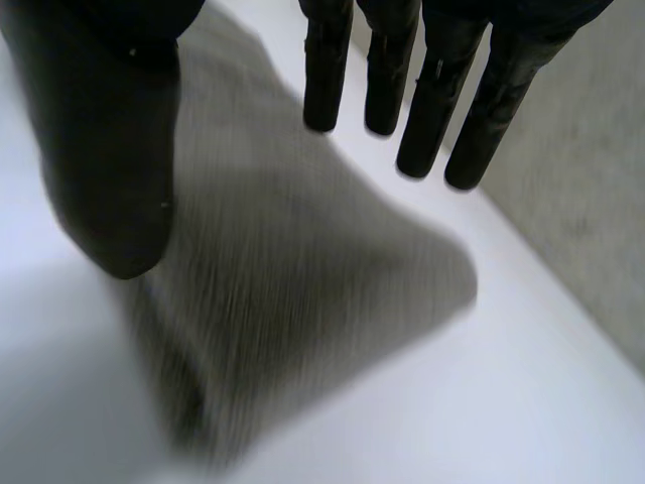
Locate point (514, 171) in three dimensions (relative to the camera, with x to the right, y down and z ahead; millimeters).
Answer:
(306, -104, 619)

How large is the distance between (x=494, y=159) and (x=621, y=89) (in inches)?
7.09

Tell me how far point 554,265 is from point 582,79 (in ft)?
0.882

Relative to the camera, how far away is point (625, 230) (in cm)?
53.9

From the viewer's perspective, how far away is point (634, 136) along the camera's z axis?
1.717ft

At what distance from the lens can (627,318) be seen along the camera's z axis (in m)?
0.547

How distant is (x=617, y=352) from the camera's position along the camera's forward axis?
55.0 centimetres

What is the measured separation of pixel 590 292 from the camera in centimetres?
57.2

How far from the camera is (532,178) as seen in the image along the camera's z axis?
0.604m

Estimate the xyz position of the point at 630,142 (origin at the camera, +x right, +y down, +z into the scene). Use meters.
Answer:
(0.417, -0.129, 0.527)

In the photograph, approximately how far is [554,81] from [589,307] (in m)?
0.333

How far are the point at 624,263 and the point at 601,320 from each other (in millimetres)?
87

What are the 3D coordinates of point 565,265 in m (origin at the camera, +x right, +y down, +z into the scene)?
(0.368, 0.040, 0.588)

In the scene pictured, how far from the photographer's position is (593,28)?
1.770 ft

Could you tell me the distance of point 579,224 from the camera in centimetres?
57.1

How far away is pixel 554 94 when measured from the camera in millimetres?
575

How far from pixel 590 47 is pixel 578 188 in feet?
0.630

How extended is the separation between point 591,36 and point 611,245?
290mm
